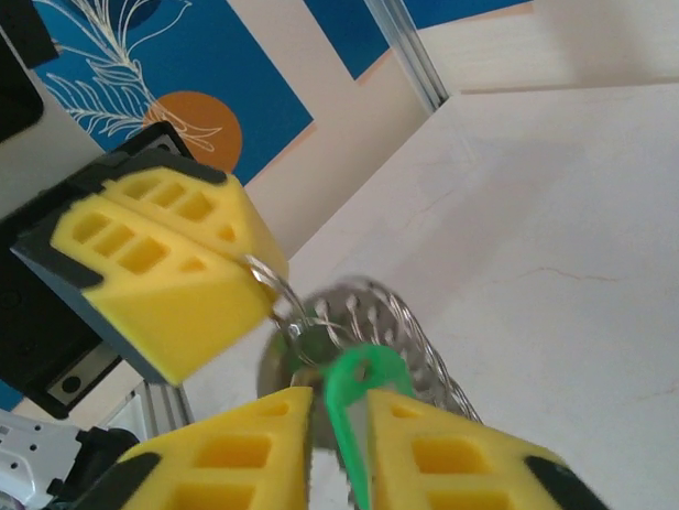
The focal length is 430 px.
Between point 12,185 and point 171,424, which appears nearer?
point 12,185

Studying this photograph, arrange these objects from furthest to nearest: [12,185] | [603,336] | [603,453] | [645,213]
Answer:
[645,213], [603,336], [603,453], [12,185]

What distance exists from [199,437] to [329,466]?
397mm

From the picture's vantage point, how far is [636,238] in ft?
1.32

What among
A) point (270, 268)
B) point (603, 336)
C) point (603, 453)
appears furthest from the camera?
point (603, 336)

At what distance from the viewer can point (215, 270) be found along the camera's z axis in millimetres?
98

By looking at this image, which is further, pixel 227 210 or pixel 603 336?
pixel 603 336

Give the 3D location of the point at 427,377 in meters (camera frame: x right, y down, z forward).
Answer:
(0.024, 0.033, 0.117)

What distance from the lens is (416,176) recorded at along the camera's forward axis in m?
0.70

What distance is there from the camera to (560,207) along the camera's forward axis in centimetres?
47.9

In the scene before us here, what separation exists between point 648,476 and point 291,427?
1.040 ft

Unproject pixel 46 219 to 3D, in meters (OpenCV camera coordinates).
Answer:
(-0.085, -0.010, 0.123)

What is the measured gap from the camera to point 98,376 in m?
0.16

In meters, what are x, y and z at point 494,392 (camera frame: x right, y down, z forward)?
(0.136, 0.120, 0.379)

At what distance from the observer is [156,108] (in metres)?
0.65

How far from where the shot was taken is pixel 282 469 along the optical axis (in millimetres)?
61

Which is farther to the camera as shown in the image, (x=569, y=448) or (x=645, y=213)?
(x=645, y=213)

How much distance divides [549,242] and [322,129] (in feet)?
1.54

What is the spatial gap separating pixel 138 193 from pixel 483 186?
0.53m

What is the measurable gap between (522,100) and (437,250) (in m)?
0.31

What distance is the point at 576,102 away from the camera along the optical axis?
23.23 inches

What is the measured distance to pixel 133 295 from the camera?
0.10m

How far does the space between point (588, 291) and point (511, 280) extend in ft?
0.25
